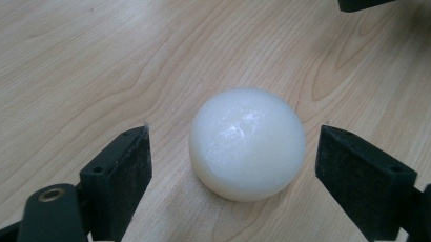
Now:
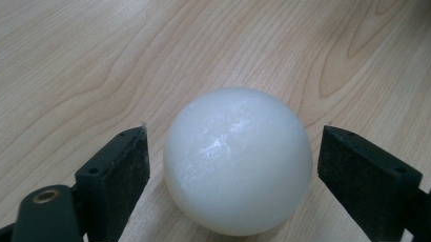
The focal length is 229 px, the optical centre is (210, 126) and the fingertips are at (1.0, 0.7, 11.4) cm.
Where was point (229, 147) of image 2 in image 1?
[241, 131]
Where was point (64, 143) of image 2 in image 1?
[102, 132]
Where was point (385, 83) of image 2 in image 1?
[366, 90]
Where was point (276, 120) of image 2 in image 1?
[278, 112]
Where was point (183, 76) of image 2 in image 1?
[200, 81]
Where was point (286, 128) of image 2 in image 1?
[285, 118]
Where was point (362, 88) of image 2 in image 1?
[347, 94]
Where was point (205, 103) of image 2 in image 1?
[222, 98]
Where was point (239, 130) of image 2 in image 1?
[249, 119]
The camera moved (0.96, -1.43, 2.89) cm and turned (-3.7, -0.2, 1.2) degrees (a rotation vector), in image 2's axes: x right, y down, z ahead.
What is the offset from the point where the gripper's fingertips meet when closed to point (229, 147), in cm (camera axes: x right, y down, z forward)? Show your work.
Match in image 1: (241, 131)
Lens distortion: small
Corrected for the turn = (241, 131) rotated by (3.7, 0.2, -1.2) degrees = (242, 116)
Shift in y = 116 - 147 = -31 px
Pixels from centre = 116 - 126 = -10 px
Depth = (focal length * move down - pixels from centre * move ahead) / shift = (229 * (-1.43) - (-10) * 2.89) / (-31) = (-327.47 - (-28.9)) / (-31) = -298.57 / (-31) = 9.6 cm
Right of the camera = (x - centre x) * depth / focal length = (229 - 210) * 9.6 / 229 = 0.8 cm
Down from the camera = (y - centre y) * depth / focal length = (147 - 126) * 9.6 / 229 = 0.9 cm
From the fingertips = (right, down, depth) - fingertips = (0.8, 0.9, 9.6) - (1.0, 0.7, 11.4) = (-0.2, 0.2, -1.8) cm
Between the fingers? yes
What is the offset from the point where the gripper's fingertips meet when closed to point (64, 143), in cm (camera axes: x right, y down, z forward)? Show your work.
Match in image 1: (102, 132)
Lens distortion: small
Corrected for the turn = (102, 132) rotated by (3.7, 0.2, -1.2) degrees = (103, 119)
Shift in x = 103 - 64 = 39 px
Pixels from centre = 103 - 210 = -107 px
Depth = (focal length * move right - pixels from centre * move ahead) / shift = (229 * 0.96 - (-107) * 2.89) / 39 = (219.84 - (-309.23)) / 39 = 529.07 / 39 = 13.6 cm
Right of the camera = (x - centre x) * depth / focal length = (64 - 210) * 13.6 / 229 = -8.7 cm
Down from the camera = (y - centre y) * depth / focal length = (143 - 126) * 13.6 / 229 = 1.0 cm
From the fingertips = (right, down, depth) - fingertips = (-8.7, 1.0, 13.6) - (1.0, 0.7, 11.4) = (-9.7, 0.3, 2.2) cm
Between the fingers? no
